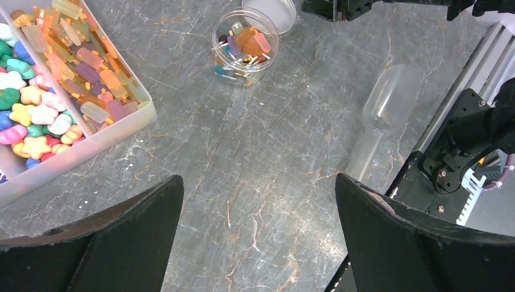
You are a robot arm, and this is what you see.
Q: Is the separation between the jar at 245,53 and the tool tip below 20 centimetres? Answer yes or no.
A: No
